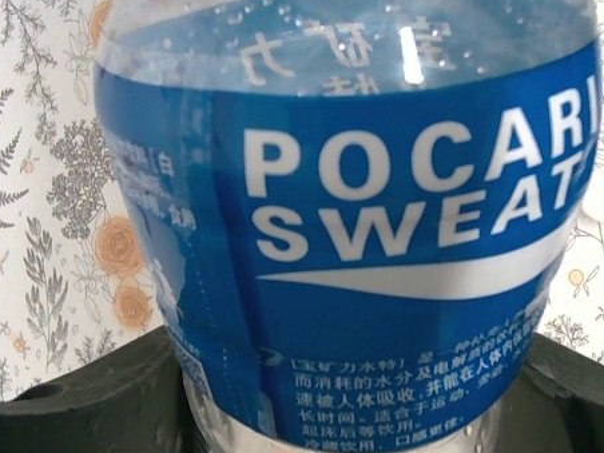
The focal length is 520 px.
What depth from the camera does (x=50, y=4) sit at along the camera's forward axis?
1.234ft

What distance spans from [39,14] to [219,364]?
389 millimetres

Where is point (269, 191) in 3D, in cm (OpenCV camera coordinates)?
(-0.3, -0.4, 5.4)

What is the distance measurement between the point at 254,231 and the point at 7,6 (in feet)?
1.37

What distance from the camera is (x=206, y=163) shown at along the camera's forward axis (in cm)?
5.6

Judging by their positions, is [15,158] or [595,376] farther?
[15,158]

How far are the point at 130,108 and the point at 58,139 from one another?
1.158 ft

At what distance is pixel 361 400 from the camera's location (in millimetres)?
65

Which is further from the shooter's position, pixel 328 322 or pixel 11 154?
pixel 11 154

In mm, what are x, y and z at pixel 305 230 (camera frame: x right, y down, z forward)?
(0, 0, 55)

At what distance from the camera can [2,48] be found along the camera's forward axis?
15.31 inches

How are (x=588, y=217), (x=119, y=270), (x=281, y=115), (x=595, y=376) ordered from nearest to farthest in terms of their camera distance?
(x=281, y=115) → (x=595, y=376) → (x=588, y=217) → (x=119, y=270)

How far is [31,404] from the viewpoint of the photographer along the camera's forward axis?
0.07 m

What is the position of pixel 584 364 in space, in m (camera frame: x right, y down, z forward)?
(0.047, 0.023, 0.084)

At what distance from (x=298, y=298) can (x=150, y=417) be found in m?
0.04

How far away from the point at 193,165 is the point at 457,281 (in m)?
0.03

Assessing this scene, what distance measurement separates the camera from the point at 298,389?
0.07 m

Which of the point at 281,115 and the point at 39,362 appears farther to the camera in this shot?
the point at 39,362

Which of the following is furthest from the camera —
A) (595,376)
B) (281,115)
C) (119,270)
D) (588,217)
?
(119,270)

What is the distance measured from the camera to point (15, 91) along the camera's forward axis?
38.7 cm

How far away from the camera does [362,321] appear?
0.197ft

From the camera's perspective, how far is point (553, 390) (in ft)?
0.23
